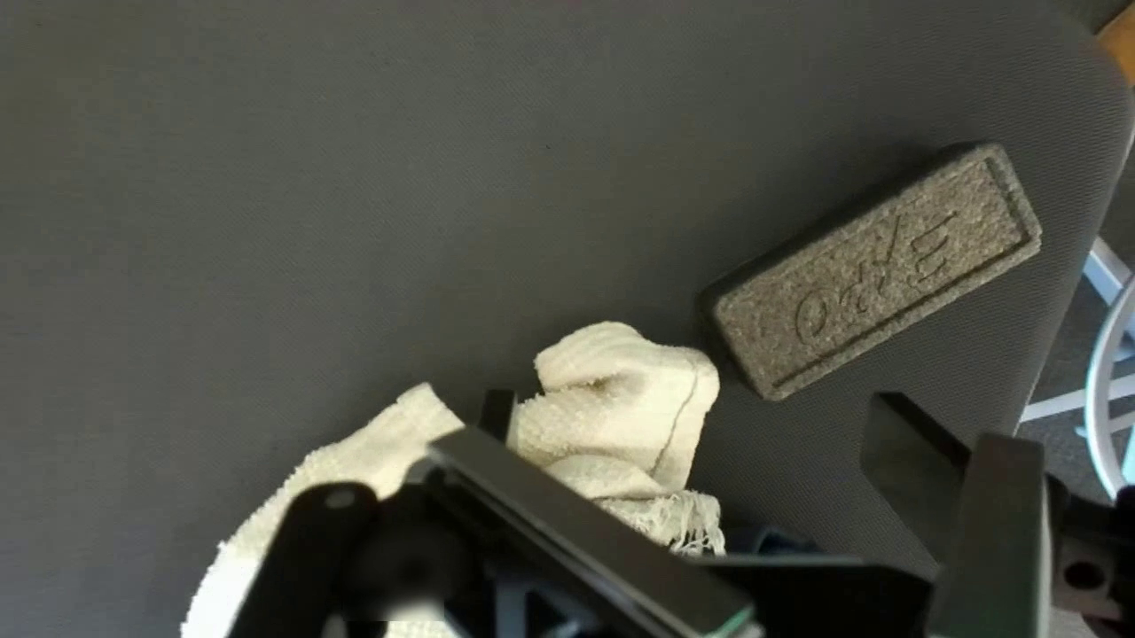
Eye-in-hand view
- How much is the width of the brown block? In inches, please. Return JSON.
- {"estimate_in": 2.0}
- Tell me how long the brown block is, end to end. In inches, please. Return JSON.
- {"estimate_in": 5.1}
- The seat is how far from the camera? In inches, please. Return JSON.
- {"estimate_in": 9.9}
